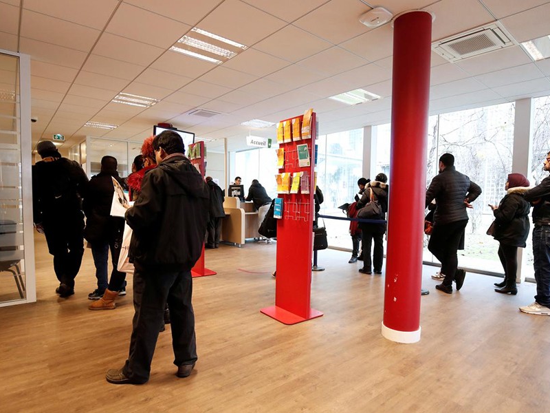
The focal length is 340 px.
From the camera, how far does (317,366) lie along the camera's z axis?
7.72 ft

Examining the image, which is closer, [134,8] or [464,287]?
[134,8]

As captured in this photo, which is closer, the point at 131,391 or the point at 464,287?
the point at 131,391

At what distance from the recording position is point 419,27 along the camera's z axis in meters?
2.78

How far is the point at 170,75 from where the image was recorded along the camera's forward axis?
4.59 m

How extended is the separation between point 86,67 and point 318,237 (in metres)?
3.62

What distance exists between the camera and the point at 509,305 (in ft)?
12.2

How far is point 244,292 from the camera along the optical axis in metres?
4.04

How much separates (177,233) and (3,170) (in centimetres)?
275

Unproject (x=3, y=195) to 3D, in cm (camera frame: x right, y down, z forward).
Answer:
(-276, -11, 356)

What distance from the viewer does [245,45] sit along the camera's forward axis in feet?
11.9

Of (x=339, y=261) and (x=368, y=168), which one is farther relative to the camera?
(x=368, y=168)

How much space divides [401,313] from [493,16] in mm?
2651

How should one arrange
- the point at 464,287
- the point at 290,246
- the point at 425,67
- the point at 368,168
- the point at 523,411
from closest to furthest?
the point at 523,411 → the point at 425,67 → the point at 290,246 → the point at 464,287 → the point at 368,168

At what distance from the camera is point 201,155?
4464 millimetres

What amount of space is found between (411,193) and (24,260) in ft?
12.8

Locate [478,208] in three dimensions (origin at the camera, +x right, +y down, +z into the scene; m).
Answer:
(3.59, 0.04, 5.88)

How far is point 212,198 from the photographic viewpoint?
6.21 metres

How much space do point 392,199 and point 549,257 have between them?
6.38ft

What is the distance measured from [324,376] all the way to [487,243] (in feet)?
15.9

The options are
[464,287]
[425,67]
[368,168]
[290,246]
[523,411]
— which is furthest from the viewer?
[368,168]

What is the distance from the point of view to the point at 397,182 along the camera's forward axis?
276cm

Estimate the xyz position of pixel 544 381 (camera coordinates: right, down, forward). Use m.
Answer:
(1.76, 1.14, 2.17)
